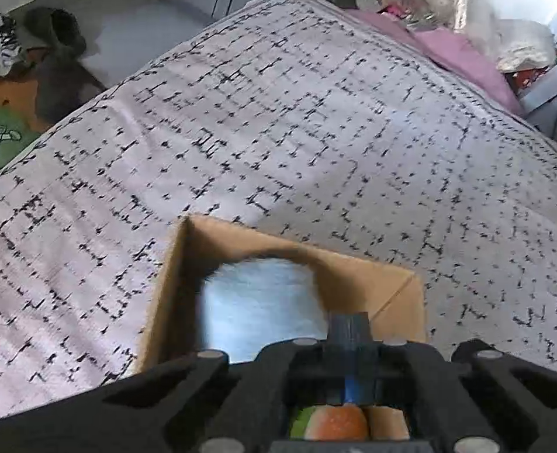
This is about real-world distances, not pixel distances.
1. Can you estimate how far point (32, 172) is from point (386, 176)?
roughly 35.8cm
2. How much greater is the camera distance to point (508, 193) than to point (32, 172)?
roughly 18.4cm
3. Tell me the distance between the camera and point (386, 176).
roughly 46.6cm
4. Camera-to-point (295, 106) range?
roughly 49.5cm
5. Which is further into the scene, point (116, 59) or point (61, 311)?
point (116, 59)
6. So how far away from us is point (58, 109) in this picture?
roughly 97.8cm
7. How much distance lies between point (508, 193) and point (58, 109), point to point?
roughly 101.4cm
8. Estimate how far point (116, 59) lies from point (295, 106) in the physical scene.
roughly 93.0cm
